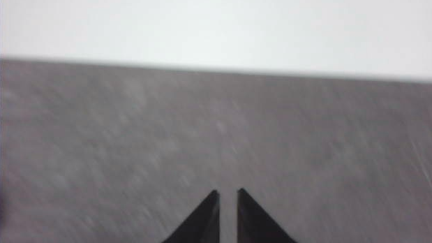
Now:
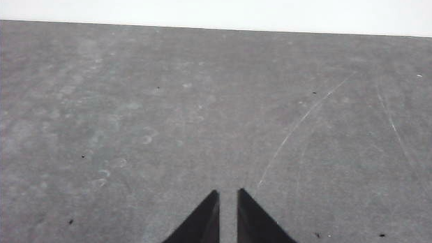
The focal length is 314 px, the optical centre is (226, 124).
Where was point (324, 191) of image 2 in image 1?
[354, 239]
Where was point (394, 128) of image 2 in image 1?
[430, 177]
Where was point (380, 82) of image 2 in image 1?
[415, 130]
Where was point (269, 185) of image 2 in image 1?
[297, 228]
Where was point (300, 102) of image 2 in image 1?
[331, 146]
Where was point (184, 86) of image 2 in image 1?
[219, 127]
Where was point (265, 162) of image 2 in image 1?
[294, 205]
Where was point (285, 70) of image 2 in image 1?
[317, 115]
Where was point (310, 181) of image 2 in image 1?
[340, 228]
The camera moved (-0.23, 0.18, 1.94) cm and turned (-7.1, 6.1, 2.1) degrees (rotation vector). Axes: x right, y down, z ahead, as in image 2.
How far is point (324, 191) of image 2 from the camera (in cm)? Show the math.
Match in image 1: (354, 239)
Lens distortion: small
Without the rotation = (354, 239) rotated by (7.1, -6.1, -2.1) degrees = (316, 190)
Parallax in x = 316 - 324 = -8 px, too small to triangulate
Depth ≈ 29.2 cm
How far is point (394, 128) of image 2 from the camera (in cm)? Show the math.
Match in image 1: (430, 177)
Lens distortion: small
Without the rotation = (430, 177) rotated by (7.1, -6.1, -2.1) degrees = (384, 129)
Parallax in x = 384 - 394 = -10 px
Pixels from centre = 384 - 226 = 158 px
Depth = (focal length × move right - pixels from centre × move ahead) / parallax = (314 × (-0.23) - 158 × 1.94) / (-10) = (-72.22 - 306.52) / (-10) = -378.74 / (-10) = 37.9 cm
